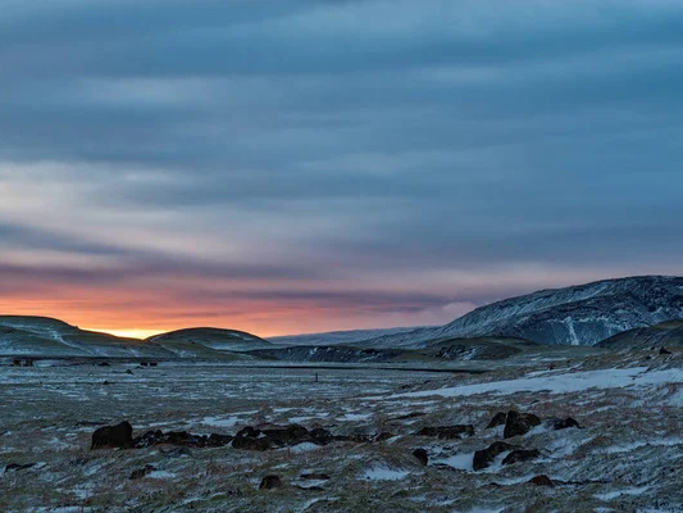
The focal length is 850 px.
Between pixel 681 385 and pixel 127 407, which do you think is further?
pixel 127 407

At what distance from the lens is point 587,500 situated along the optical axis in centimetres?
1616

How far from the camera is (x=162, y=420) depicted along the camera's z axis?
4362cm

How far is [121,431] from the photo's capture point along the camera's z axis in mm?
30392

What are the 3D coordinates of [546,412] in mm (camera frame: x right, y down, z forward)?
(8240, 6260, 34186)

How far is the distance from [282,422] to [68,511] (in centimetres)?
2189

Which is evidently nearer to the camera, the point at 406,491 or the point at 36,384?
the point at 406,491

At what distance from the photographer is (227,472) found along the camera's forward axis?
23.3 m

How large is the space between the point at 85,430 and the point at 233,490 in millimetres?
22740

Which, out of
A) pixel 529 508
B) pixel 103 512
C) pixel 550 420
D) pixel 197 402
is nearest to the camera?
pixel 529 508

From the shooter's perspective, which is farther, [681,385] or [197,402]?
[197,402]

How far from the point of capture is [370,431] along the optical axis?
34.1 metres

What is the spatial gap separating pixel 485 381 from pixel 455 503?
138 ft

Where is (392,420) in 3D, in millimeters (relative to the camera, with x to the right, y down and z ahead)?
(2194, 6994, 36501)

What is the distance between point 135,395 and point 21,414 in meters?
17.8

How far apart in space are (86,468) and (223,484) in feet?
22.8

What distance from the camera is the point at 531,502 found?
16.4m

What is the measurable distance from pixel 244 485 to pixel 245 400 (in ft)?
141

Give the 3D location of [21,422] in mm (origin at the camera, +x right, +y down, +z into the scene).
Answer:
(-16401, 8501, 43983)

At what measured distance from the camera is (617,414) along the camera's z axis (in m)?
31.4

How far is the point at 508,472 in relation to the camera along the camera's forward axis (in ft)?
71.4

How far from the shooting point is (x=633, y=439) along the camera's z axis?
78.1 ft

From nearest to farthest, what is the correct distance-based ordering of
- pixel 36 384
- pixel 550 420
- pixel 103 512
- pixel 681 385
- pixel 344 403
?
pixel 103 512, pixel 550 420, pixel 681 385, pixel 344 403, pixel 36 384
